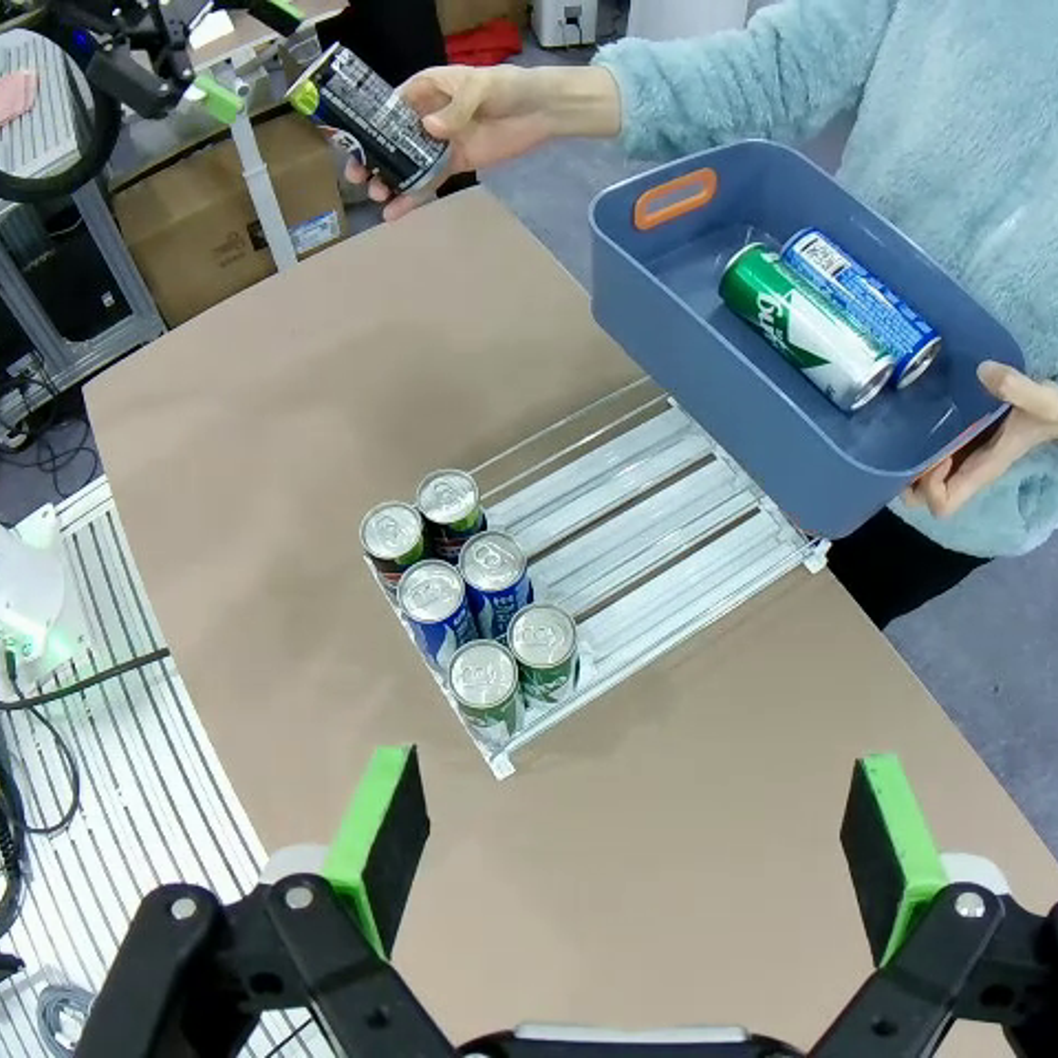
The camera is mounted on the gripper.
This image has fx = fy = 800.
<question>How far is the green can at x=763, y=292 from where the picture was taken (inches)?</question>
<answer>20.7in</answer>
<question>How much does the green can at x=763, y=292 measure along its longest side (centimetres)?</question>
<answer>13.8cm</answer>
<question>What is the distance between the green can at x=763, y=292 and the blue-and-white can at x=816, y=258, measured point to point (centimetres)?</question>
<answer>5.3cm</answer>
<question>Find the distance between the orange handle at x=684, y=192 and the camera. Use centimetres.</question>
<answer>55.0cm</answer>
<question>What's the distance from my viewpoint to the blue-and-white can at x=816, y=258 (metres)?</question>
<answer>0.535m</answer>
